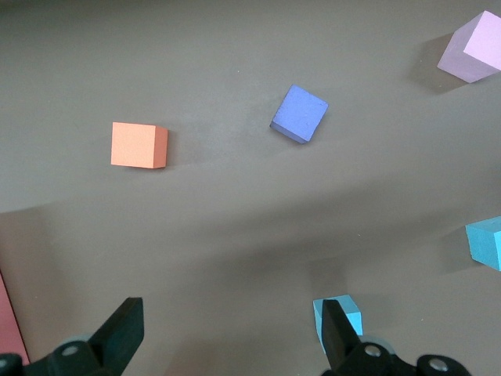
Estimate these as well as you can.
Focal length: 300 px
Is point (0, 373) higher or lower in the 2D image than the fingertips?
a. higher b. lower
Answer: b
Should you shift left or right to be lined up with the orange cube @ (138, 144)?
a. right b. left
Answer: b
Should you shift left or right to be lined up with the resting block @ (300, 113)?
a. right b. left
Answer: a
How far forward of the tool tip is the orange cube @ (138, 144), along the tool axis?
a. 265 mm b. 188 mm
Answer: a
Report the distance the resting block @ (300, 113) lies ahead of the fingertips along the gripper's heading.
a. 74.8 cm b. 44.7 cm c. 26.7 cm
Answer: c
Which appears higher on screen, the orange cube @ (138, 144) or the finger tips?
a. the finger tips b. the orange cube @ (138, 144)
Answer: b
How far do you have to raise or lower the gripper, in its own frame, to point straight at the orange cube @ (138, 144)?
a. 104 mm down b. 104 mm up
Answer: b
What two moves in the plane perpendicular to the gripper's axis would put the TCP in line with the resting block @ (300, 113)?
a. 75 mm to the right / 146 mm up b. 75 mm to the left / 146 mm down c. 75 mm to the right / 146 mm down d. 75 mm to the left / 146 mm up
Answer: a
